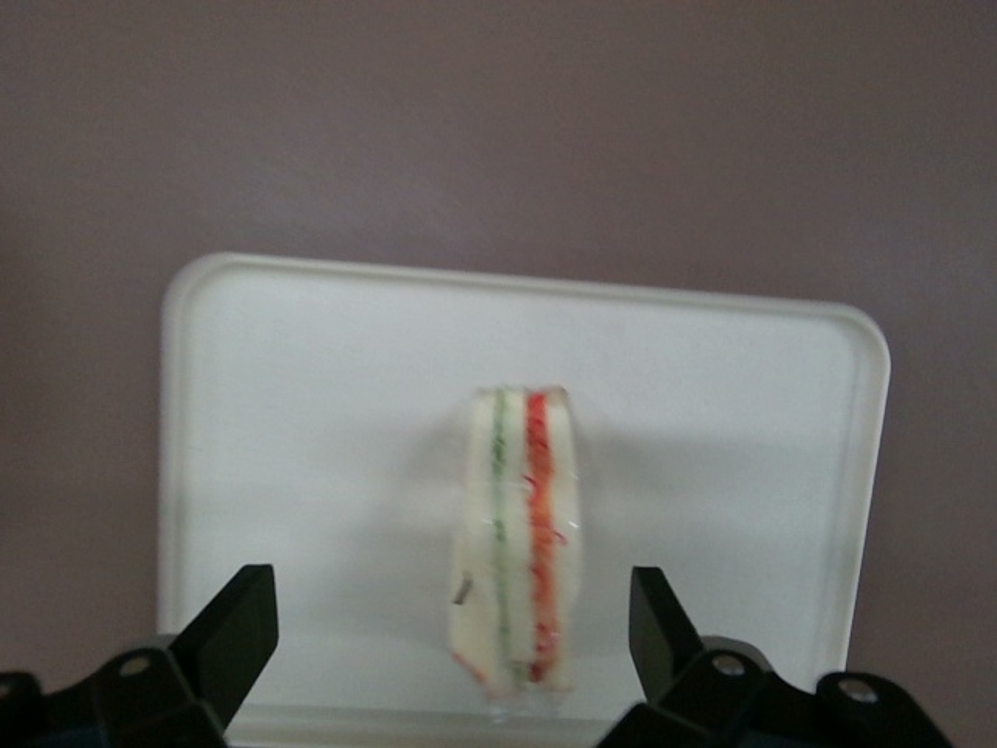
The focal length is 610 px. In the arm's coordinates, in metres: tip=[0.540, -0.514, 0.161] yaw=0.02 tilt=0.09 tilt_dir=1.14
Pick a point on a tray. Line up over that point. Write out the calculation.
Tray: at (312, 404)
Spot straight below the gripper: (465, 471)
Error right in the image ≈ -0.080 m
Error up in the image ≈ 0.029 m
Image right, in the arm's axes = (cos(yaw), sin(yaw)) = (cos(0.02), sin(0.02)) = (1.000, 0.020)
Image up, in the arm's axes = (-sin(yaw), cos(yaw)) = (-0.020, 1.000)
Move = error right × image right + error up × image up = -0.080 × (1.000, 0.020) + 0.029 × (-0.020, 1.000) = (-0.081, 0.027) m
Target = tip + move = (0.540, -0.514) + (-0.081, 0.027) = (0.459, -0.487) m
Length of the move = √((-0.081)² + 0.027²) = 0.085 m
Lined up before moving (within 0.02 m)? 0.085 ≥ 0.02, so no
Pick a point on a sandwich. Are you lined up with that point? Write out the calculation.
Sandwich: at (521, 538)
Spot straight below the gripper: (465, 471)
Error right in the image ≈ 0.024 m
Error up in the image ≈ -0.026 m
Image right, in the arm's axes = (cos(yaw), sin(yaw)) = (cos(0.02), sin(0.02)) = (1.000, 0.020)
Image up, in the arm's axes = (-sin(yaw), cos(yaw)) = (-0.020, 1.000)
Move = error right × image right + error up × image up = 0.024 × (1.000, 0.020) + (-0.026) × (-0.020, 1.000) = (0.025, -0.026) m
Target = tip + move = (0.540, -0.514) + (0.025, -0.026) = (0.565, -0.540) m
Length of the move = √(0.025² + (-0.026)²) = 0.036 m
Lined up (within 0.02 m)? 0.036 ≥ 0.02, so no
